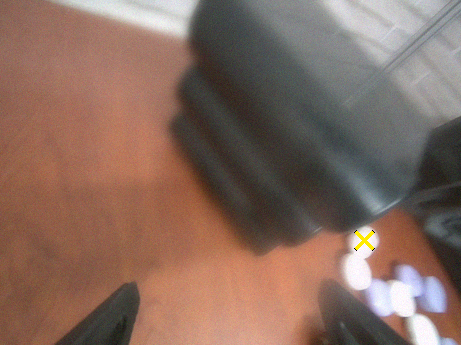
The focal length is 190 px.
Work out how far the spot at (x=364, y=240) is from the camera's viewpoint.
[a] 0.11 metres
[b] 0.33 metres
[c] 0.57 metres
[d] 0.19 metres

[b] 0.33 metres

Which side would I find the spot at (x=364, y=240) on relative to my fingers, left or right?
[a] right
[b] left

[a] right

